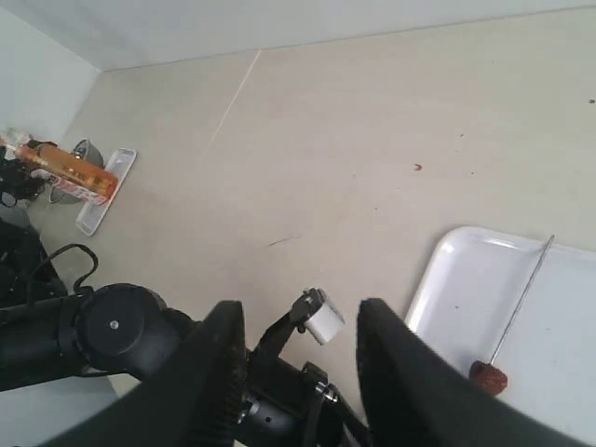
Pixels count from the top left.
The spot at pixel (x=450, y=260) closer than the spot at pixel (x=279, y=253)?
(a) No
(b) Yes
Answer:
b
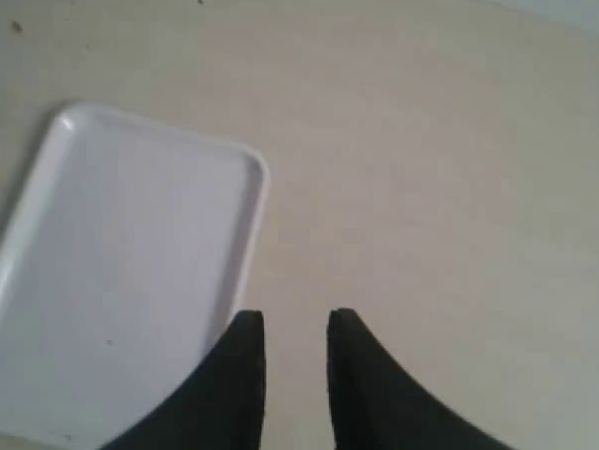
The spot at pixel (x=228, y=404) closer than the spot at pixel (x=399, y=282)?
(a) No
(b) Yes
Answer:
b
